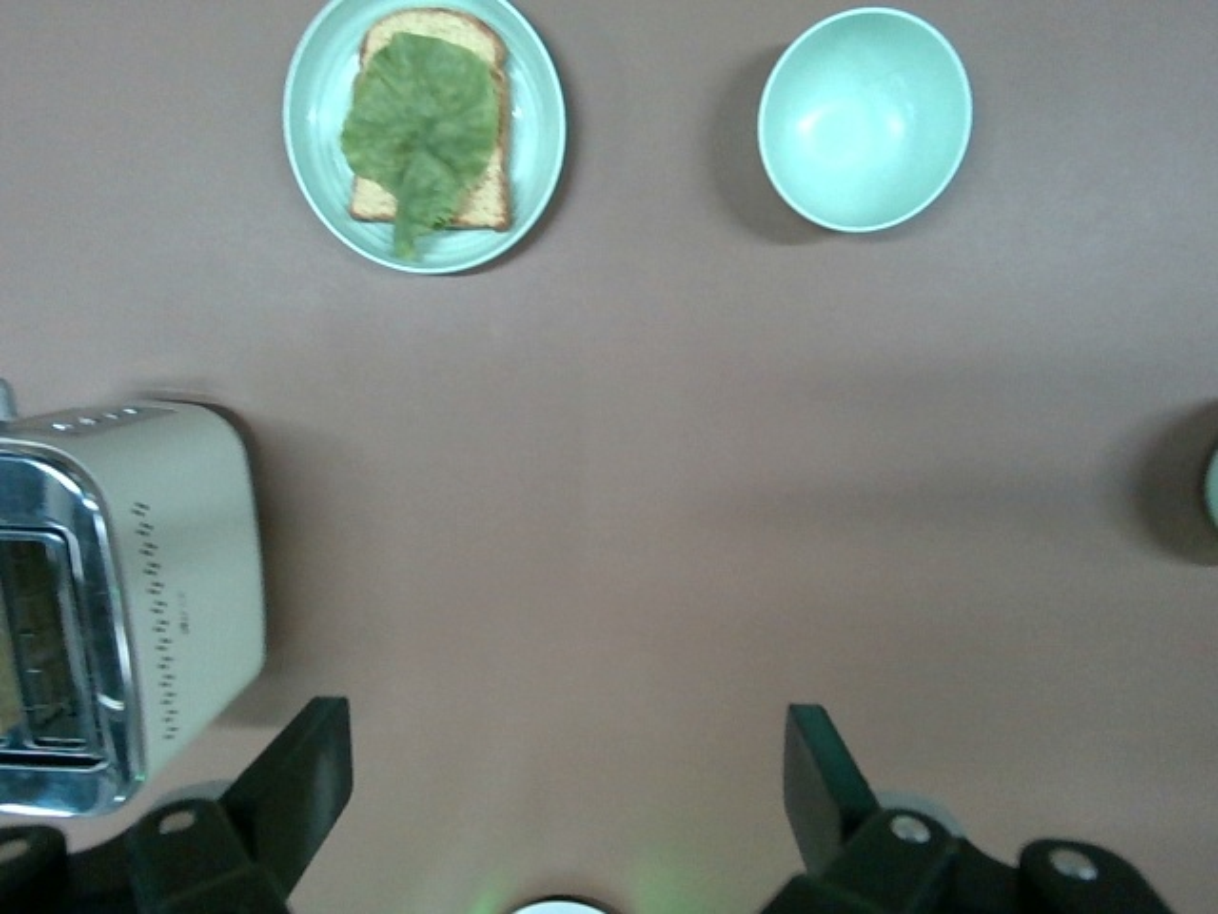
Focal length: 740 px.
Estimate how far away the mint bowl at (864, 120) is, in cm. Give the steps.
Real size ~ 13.7 cm
Edges: (790, 44), (941, 195)
Apparent size = sqrt((941 - 790)**2 + (195 - 44)**2) = 214 px
Depth = focal length * real size / apparent size = 740 * 13.7 / 214 = 47.4 cm
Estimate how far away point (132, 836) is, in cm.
10.2
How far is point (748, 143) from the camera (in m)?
0.529
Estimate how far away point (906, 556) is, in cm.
59.5
